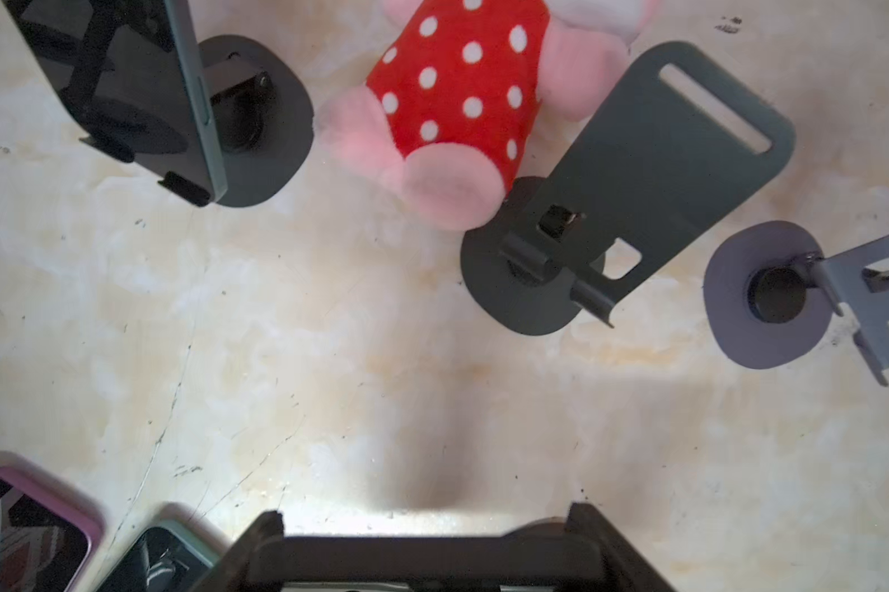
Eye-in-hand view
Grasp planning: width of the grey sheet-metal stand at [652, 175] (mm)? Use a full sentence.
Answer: The grey sheet-metal stand at [652, 175] has a width of 56mm.
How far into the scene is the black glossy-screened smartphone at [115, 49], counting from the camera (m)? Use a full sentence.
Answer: The black glossy-screened smartphone at [115, 49] lies at roughly 0.121m from the camera.
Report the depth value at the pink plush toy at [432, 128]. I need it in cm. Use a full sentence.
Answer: In camera coordinates, the pink plush toy at [432, 128] has a depth of 15.7cm.
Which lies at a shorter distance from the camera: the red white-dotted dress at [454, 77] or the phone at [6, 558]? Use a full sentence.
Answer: Between the phone at [6, 558] and the red white-dotted dress at [454, 77], the nearer to the camera turns out to be the red white-dotted dress.
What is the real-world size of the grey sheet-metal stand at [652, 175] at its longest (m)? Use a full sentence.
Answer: Taking its longest dimension, the grey sheet-metal stand at [652, 175] measures about 0.140m.
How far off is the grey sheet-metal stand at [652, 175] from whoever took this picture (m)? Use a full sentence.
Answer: The grey sheet-metal stand at [652, 175] is at a depth of 0.129m.
